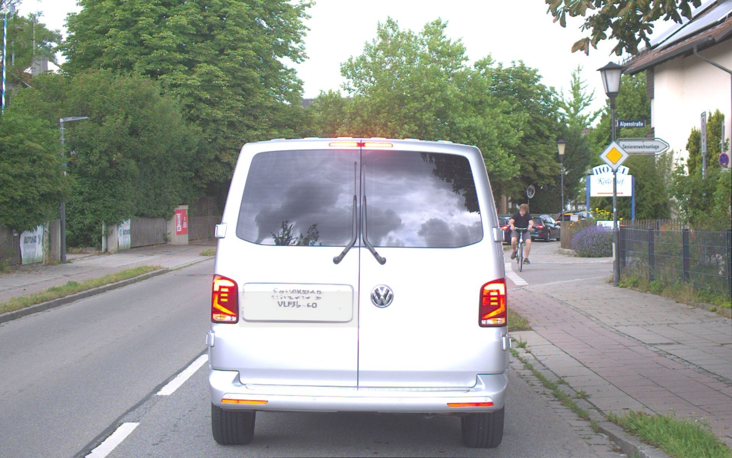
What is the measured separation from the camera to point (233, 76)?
173ft

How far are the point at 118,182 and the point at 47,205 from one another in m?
12.1

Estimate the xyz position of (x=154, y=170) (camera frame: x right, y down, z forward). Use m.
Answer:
(-7.12, -1.81, 44.46)

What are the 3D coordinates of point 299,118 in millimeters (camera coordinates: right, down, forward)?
(-2739, -4463, 55557)

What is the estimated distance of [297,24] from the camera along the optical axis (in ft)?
189

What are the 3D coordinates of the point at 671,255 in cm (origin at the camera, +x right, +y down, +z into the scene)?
(514, 51, 2174)

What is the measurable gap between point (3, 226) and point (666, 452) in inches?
876

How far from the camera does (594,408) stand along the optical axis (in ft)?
33.5

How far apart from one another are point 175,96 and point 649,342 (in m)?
36.9

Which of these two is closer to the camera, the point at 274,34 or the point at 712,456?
the point at 712,456

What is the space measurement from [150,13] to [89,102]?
1324 cm

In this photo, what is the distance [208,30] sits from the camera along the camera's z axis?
5373 centimetres

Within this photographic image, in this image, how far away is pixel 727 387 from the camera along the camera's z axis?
11.0 metres

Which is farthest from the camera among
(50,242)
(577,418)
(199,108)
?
(199,108)

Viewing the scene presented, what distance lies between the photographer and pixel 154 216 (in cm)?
4660

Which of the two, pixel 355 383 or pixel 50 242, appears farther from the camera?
pixel 50 242

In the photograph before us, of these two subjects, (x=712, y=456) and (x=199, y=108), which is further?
(x=199, y=108)

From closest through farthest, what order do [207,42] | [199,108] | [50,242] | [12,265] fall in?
[12,265]
[50,242]
[199,108]
[207,42]

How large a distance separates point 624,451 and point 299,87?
51350 millimetres

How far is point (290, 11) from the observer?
5737 centimetres

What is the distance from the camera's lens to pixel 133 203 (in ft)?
136

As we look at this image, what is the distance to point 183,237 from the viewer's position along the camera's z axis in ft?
169

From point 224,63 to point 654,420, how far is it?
151ft
